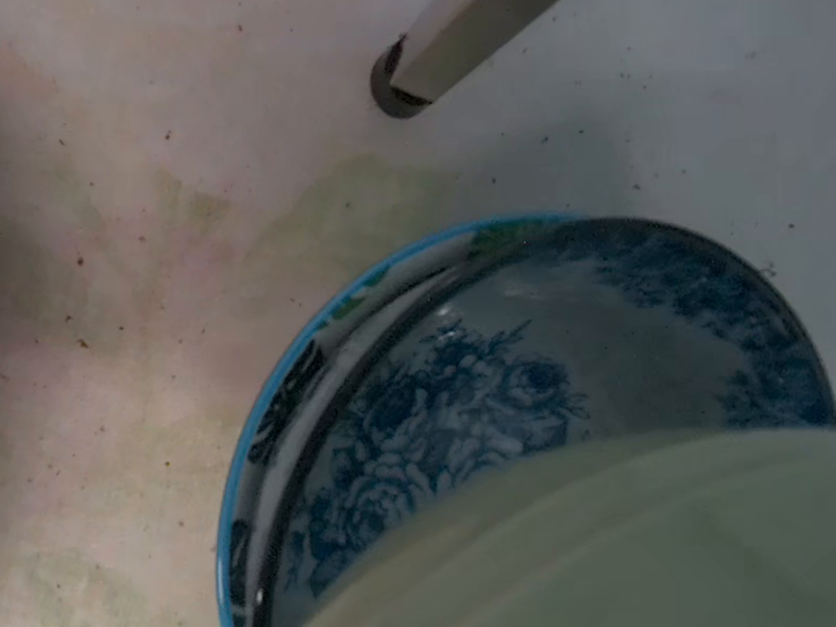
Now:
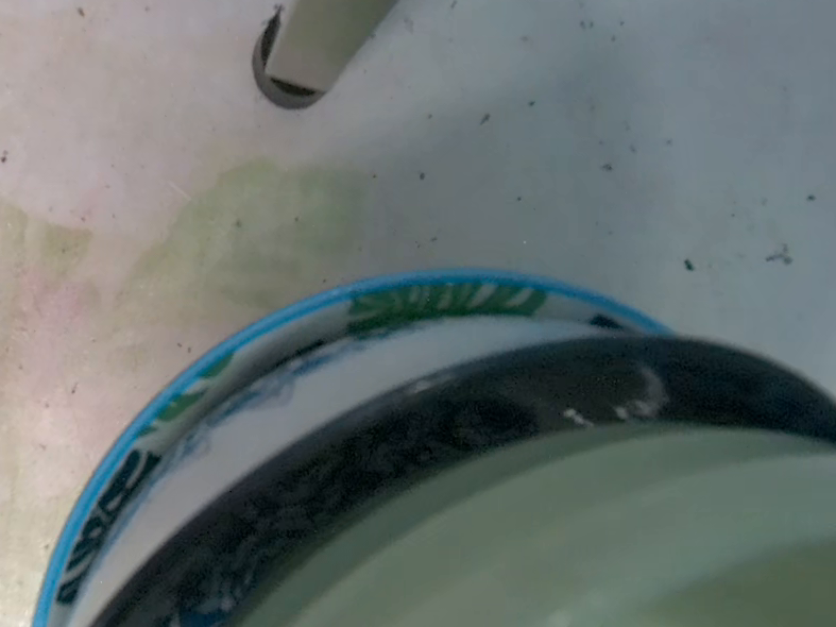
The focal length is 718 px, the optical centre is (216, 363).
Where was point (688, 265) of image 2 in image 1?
hidden
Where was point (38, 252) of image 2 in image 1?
[187, 214]
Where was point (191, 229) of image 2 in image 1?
[310, 206]
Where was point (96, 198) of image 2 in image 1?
[237, 174]
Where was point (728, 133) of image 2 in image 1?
[729, 169]
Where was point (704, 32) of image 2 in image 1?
[713, 89]
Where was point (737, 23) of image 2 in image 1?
[738, 85]
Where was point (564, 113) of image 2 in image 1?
[605, 141]
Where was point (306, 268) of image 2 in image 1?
[399, 246]
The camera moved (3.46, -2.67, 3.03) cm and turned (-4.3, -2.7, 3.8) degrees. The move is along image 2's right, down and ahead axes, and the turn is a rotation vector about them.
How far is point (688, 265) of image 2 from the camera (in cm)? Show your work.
In image 1: hidden, so can't triangulate
Depth ≈ 15.6 cm
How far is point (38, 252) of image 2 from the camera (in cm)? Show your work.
In image 1: (187, 214)
Lens distortion: small, but non-square pixels can throw off triangulation
Depth ≈ 14.6 cm
